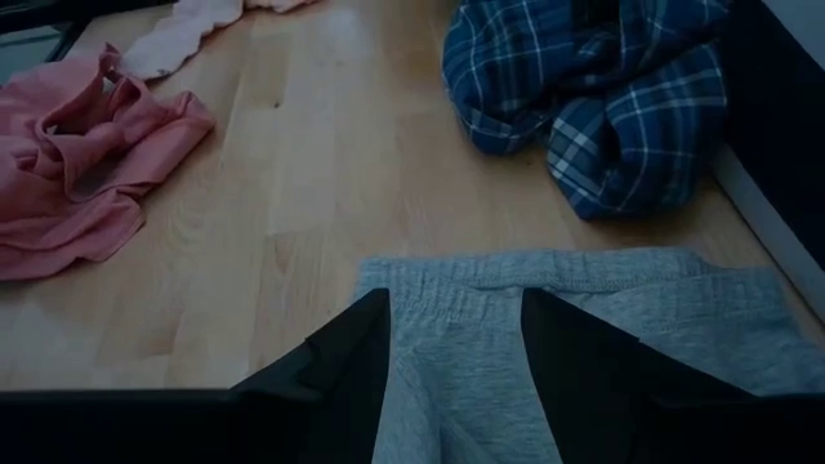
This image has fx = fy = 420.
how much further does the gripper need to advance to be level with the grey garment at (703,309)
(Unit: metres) About 0.064 m along the axis.
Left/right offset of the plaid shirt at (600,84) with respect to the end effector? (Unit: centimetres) I'd say 9.0 cm to the right.
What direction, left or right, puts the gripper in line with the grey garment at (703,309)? I'd say right.
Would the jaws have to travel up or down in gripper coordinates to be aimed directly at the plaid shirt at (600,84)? In gripper coordinates, the vertical direction toward the plaid shirt at (600,84) is up.
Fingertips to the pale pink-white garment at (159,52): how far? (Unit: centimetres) 41.9 cm in a straight line.
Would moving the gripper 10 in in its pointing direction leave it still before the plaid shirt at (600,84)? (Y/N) N
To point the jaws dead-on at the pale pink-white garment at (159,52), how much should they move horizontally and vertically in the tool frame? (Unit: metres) The gripper should go 0.251 m to the left and 0.078 m up.
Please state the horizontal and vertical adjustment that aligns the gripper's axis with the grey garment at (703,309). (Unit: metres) Aligning the claw with the grey garment at (703,309) in the gripper's frame takes 0.117 m to the right and 0.041 m down.
